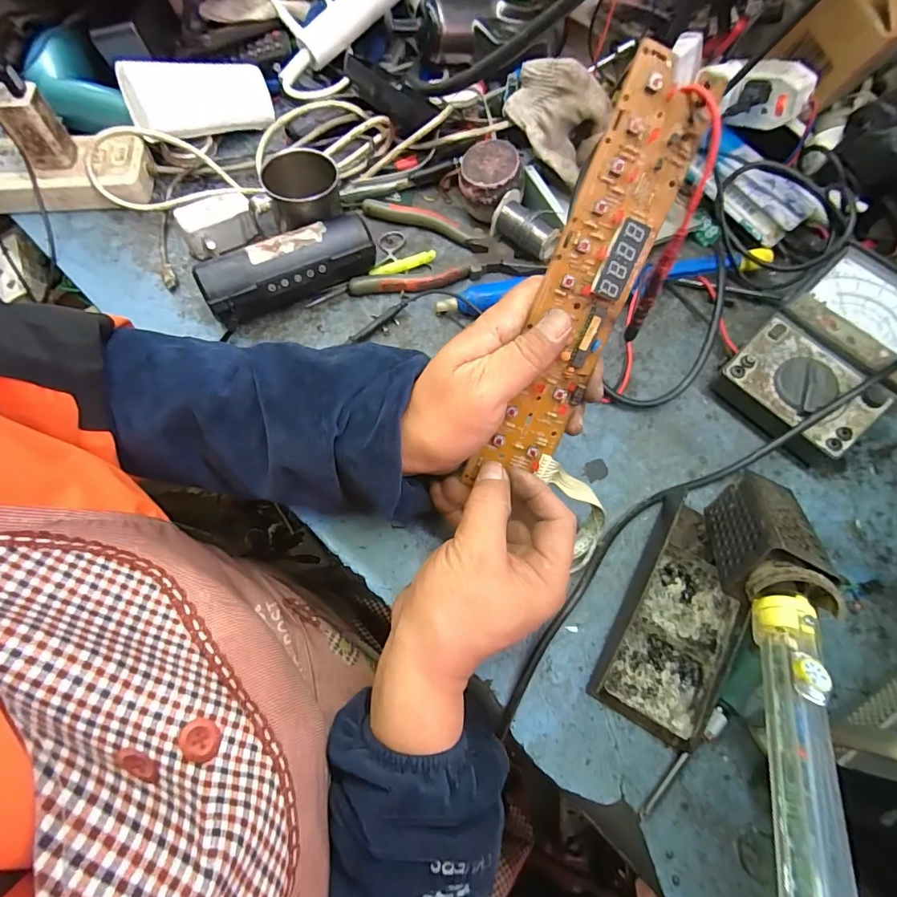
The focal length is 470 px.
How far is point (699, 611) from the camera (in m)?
0.243
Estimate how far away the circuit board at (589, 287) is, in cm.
26.6
